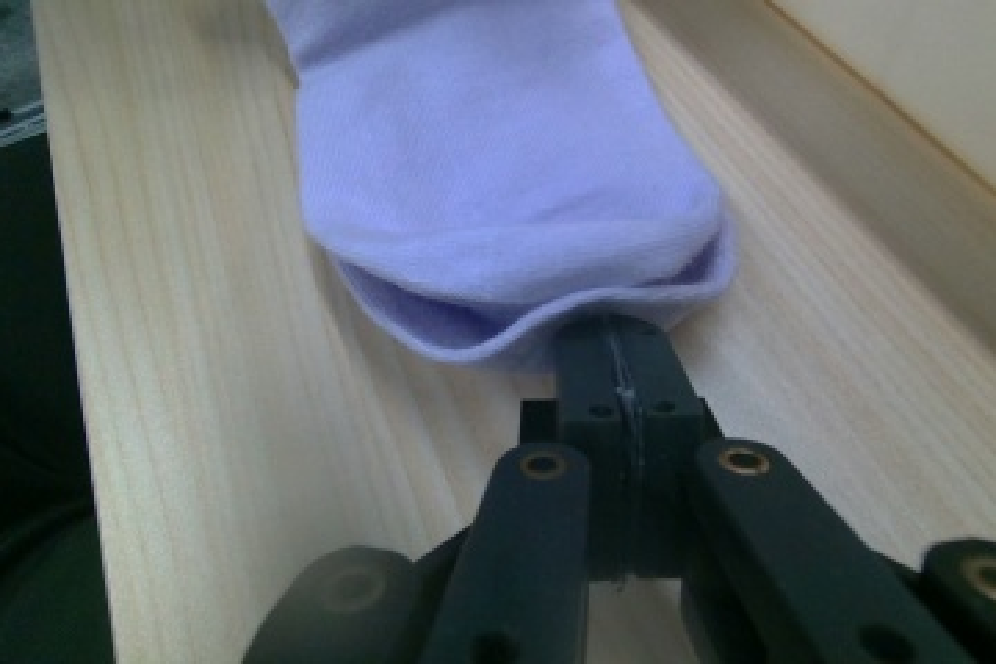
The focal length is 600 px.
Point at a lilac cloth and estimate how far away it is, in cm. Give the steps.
Location: (515, 208)
Endpoints: (302, 183), (715, 183)
Size in pixels = 715 - 302 = 413 px
Actual size ≈ 8.1 cm
Depth = focal length × actual size / size in pixels = 600 × 8.1 / 413 = 11.8 cm
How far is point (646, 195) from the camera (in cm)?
11.0
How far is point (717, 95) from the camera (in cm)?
14.5
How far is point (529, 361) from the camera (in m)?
0.09
